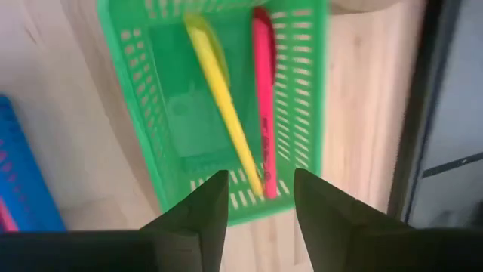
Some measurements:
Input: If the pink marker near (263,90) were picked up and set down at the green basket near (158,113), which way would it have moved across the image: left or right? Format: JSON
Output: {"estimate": "left"}
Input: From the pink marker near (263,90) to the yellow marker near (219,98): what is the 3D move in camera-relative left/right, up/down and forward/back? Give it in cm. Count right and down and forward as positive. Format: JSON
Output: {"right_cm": -3, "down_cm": 1, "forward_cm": 0}
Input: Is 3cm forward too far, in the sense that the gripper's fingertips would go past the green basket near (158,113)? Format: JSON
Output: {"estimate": false}
